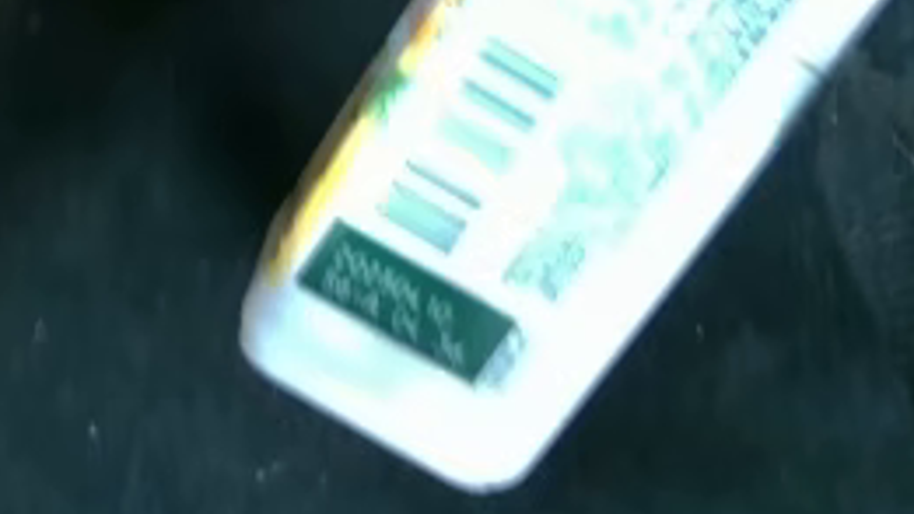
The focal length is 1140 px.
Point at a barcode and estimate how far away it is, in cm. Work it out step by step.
Pixel: (467, 145)
Endpoints: (411, 233), (529, 56)
Span in pixels = √((529 − 411)² + (233 − 56)²) = 213 px
Real span ≈ 2.4 cm
Distance = focal length × real span ÷ span in pixels = 1140 × 2.4 ÷ 213 = 12.8 cm
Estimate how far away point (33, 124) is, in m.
0.171
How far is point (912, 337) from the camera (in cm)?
9.6
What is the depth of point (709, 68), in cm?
12.4
